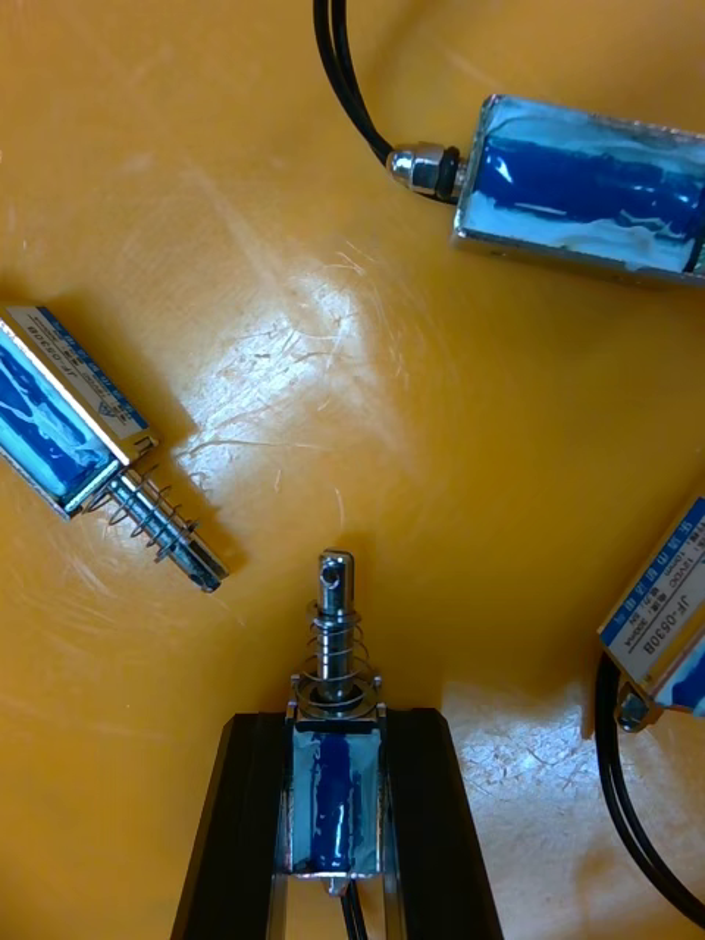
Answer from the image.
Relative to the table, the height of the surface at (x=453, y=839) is 3 cm.
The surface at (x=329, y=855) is 2 cm above the table.
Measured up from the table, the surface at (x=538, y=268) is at 0 cm.
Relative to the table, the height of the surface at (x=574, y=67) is 0 cm.
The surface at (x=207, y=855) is 3 cm above the table.
